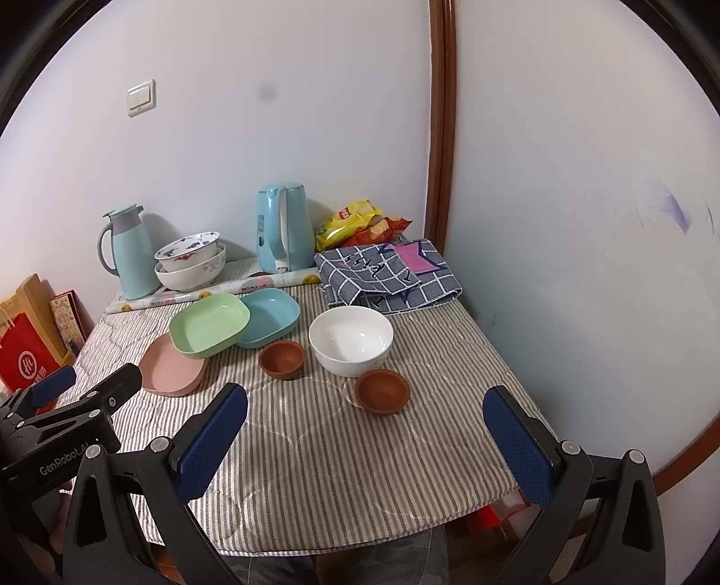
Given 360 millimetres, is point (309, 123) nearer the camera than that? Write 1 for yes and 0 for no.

0

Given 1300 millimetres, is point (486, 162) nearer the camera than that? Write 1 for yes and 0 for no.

1

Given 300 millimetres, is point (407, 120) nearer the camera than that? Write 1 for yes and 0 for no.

0

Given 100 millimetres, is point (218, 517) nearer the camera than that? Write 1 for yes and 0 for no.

0

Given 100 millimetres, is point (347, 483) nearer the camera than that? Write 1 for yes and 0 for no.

0

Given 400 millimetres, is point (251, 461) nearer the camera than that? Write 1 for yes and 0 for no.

1

